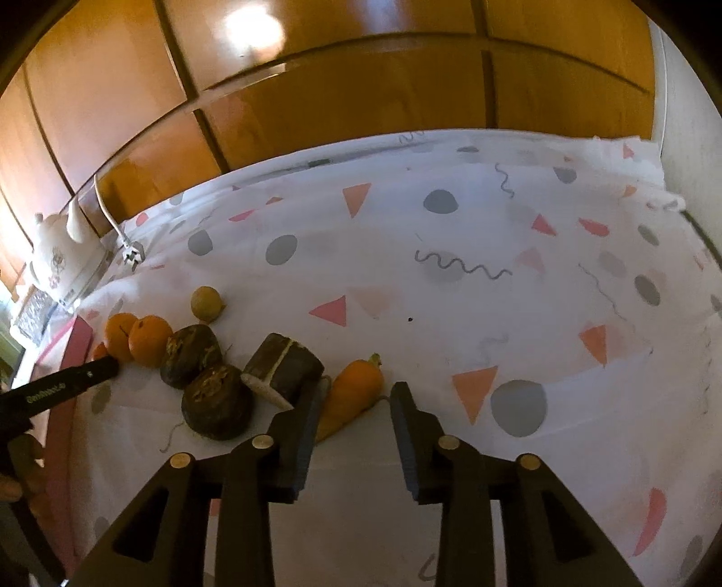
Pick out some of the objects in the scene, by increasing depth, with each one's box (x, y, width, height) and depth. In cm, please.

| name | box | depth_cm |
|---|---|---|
| dark green vegetable piece | [242, 333, 82, 76] | 11.5 |
| orange carrot | [315, 354, 69, 89] | 12.0 |
| dark brown round vegetable | [181, 364, 74, 77] | 12.1 |
| dark brown round vegetable | [160, 324, 62, 66] | 14.6 |
| small yellow-brown fruit | [190, 286, 35, 37] | 17.9 |

